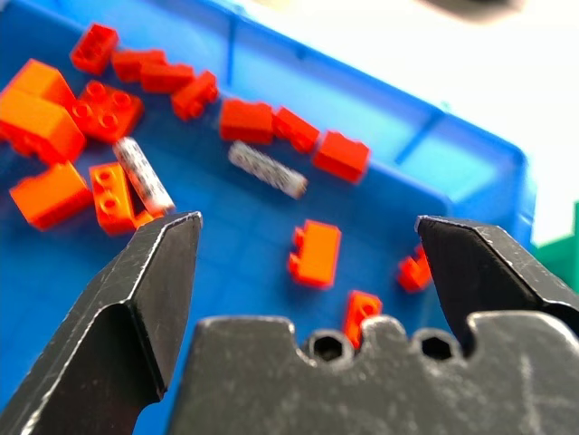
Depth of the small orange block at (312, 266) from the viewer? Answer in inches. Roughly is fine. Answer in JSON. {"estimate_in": 7}
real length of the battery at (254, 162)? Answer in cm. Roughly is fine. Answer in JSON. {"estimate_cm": 5}
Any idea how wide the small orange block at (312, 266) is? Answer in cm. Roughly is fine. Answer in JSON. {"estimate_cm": 2}
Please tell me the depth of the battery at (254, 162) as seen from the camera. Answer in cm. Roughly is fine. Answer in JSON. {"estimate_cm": 21}
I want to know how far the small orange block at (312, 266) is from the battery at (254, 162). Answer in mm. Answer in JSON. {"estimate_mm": 69}
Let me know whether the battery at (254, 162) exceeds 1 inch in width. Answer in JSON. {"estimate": false}
